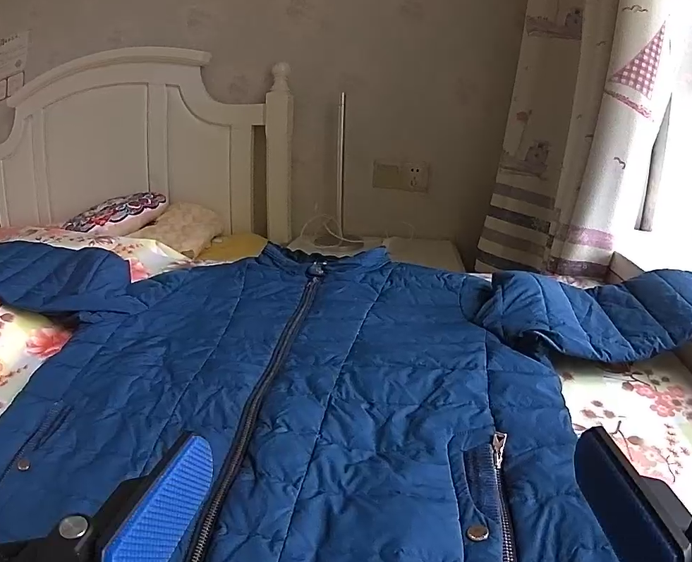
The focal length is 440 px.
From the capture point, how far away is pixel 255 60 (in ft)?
4.087

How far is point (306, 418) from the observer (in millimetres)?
325

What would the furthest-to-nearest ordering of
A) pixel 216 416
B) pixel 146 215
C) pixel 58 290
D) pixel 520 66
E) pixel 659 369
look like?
pixel 146 215
pixel 520 66
pixel 58 290
pixel 659 369
pixel 216 416

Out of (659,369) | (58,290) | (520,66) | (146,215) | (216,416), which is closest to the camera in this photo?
(216,416)

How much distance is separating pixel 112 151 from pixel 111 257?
1033 mm

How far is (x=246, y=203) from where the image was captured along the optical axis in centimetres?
138.9

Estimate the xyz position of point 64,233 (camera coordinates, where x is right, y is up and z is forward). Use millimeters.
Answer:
(-545, 101, 709)

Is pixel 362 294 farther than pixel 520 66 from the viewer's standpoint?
No

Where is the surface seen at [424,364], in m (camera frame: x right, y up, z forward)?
(0.072, -0.077, 0.394)

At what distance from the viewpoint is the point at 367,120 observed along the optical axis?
128.2 cm

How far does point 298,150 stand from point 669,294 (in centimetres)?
113.8

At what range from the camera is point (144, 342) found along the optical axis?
448 mm

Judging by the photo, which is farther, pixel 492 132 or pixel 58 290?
pixel 492 132

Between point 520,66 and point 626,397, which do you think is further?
point 520,66

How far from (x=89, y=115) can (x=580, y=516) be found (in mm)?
1728

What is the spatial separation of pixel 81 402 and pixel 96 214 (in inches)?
37.59

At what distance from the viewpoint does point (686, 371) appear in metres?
0.398

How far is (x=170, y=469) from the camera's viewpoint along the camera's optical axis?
0.281 feet

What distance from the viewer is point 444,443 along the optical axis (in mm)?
301

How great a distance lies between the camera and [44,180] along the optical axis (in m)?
1.413

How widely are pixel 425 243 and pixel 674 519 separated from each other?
4.288 feet

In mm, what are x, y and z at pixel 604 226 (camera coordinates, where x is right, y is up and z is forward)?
(412, 95, 611)

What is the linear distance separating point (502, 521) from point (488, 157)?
123.1 cm
